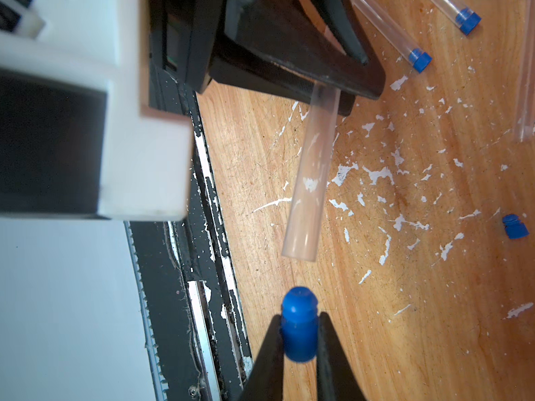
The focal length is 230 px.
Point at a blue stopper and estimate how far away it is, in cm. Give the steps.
Pixel: (300, 317)
Endpoints: (281, 324), (317, 324)
Size in the image = 317 − 281 = 36 px
True size ≈ 1.4 cm
Distance = focal length × true size ÷ size in the image = 230 × 1.4 ÷ 36 = 8.9 cm
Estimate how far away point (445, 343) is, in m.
0.24
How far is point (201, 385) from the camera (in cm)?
27.6
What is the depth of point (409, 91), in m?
0.25
